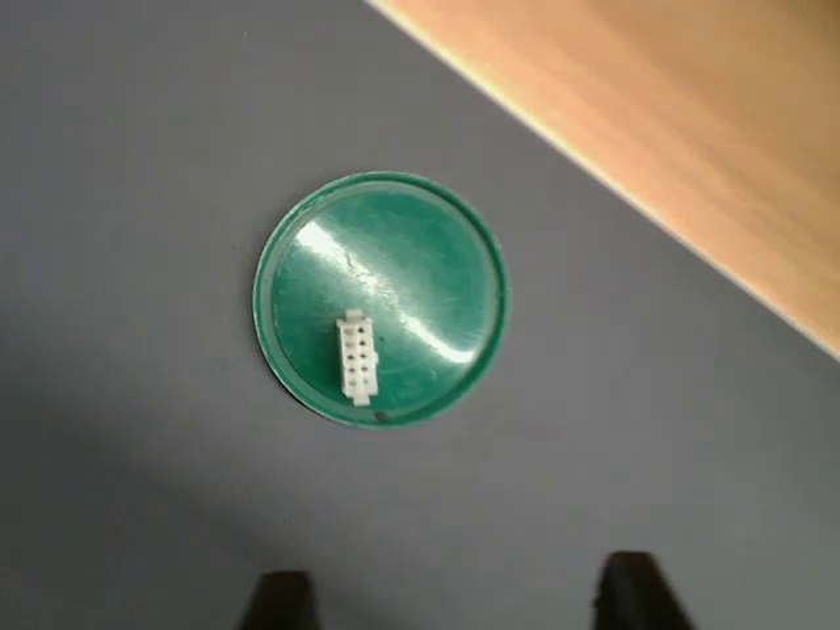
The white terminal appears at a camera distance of 26.8 cm.
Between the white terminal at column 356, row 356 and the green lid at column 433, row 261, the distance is 4.8 cm.
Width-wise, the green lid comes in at 9.3 cm.
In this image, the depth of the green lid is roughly 28.9 cm.
